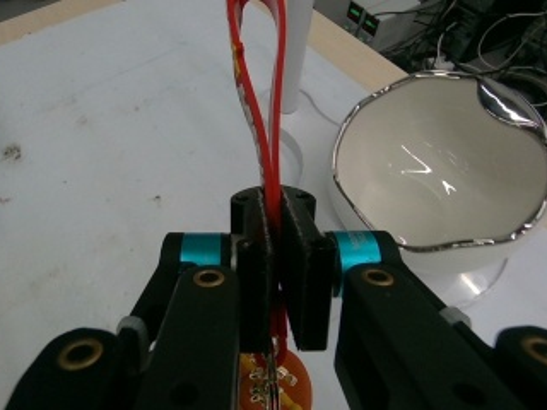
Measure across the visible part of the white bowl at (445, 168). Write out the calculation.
Physical size ≈ 12.5 cm
Opposite edges: (352, 109), (536, 228)
Size in pixels = sqrt((536 - 352)^2 + (228 - 109)^2) = 219 px
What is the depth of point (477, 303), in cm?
27.0
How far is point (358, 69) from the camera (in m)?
0.401
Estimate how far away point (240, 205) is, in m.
0.113
